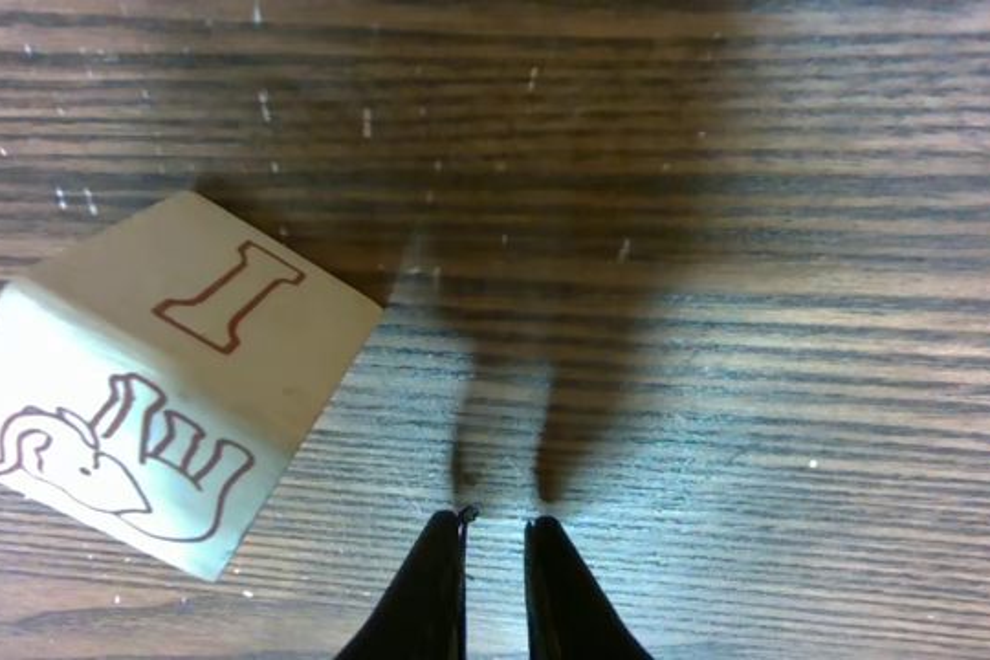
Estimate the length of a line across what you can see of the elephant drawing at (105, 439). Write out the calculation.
True size ≈ 2.2 cm
Opposite edges: (24, 408), (231, 488)
Size in the image = √((231 - 24)² + (488 - 408)²) = 222 px
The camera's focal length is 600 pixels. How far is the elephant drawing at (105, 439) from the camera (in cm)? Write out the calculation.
Depth = focal length · true size / size in the image = 600 · 2.2 / 222 = 5.9 cm
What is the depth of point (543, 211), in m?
0.07
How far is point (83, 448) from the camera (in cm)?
6.1
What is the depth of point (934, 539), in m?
0.09
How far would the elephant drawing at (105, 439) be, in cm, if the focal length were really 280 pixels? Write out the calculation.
Depth = focal length · true size / size in the image = 280 · 2.2 / 222 = 2.8 cm
